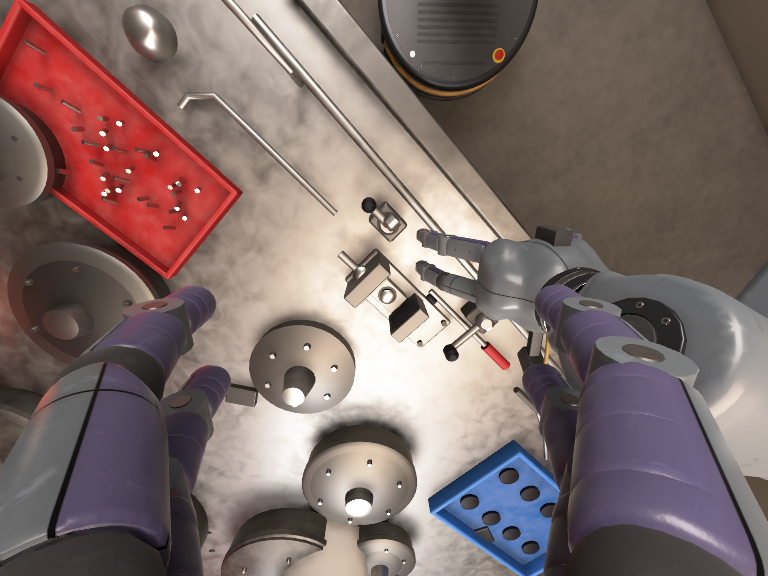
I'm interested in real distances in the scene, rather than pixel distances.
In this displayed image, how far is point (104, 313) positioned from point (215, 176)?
0.421 metres

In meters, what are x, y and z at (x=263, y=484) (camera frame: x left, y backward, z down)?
(0.429, -1.039, 0.699)

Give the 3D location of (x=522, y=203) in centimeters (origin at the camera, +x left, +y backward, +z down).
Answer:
(-74.2, -156.6, -45.3)

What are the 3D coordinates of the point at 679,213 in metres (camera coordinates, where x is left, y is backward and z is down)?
(-1.627, -1.609, -0.410)

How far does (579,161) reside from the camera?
1504 millimetres

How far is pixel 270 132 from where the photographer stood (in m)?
0.667

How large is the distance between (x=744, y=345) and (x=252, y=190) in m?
0.794

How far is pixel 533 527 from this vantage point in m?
1.143

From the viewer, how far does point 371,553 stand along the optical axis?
107.0 cm

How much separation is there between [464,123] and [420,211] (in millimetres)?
993

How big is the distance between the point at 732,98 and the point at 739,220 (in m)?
0.651

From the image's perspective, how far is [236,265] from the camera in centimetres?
76.9

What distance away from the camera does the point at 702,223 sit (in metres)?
1.632

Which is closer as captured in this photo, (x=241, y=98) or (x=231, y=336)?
(x=241, y=98)

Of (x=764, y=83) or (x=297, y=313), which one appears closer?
(x=297, y=313)

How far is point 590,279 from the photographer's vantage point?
0.606 feet

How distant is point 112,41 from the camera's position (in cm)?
60.3

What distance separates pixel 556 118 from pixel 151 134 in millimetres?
1648

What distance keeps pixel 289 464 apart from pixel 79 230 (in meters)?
0.913

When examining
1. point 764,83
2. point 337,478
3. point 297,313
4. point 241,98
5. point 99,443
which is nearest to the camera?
point 99,443

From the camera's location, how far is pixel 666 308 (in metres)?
0.132

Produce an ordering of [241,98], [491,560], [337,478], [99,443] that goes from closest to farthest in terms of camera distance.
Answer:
[99,443]
[241,98]
[337,478]
[491,560]

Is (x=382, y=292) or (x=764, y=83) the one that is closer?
(x=382, y=292)
